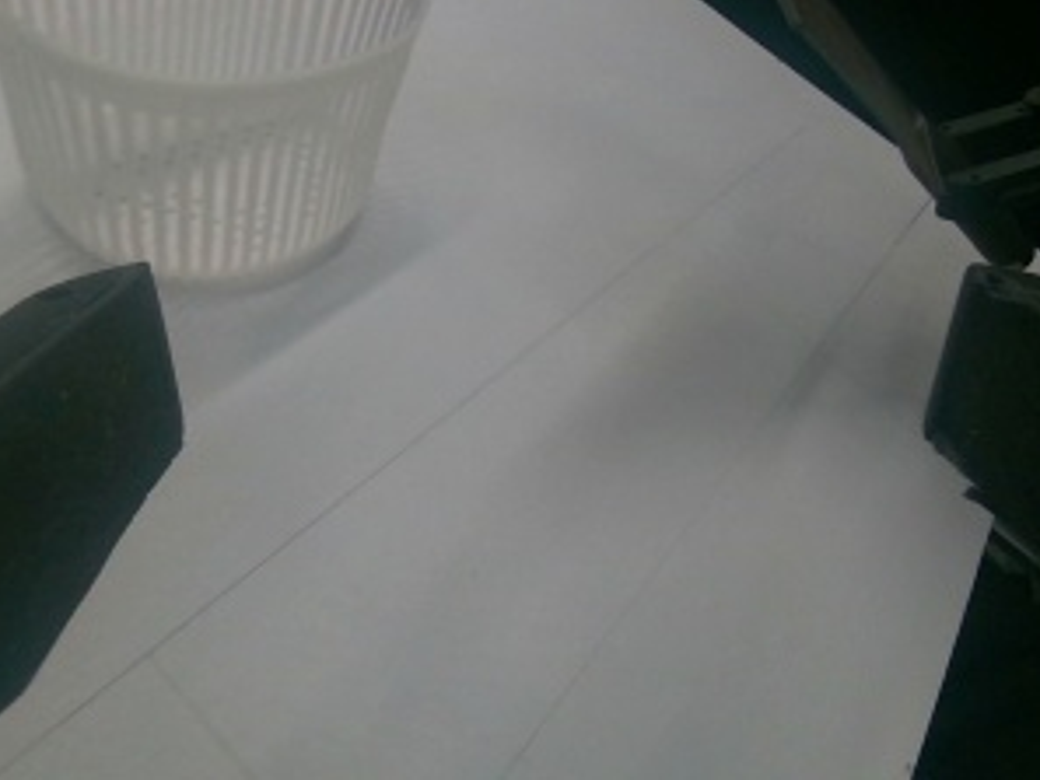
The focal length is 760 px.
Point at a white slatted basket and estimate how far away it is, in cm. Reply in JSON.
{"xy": [201, 54], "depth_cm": 29.7}
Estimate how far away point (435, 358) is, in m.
0.292
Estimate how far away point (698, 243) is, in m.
0.392
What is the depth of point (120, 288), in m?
0.077
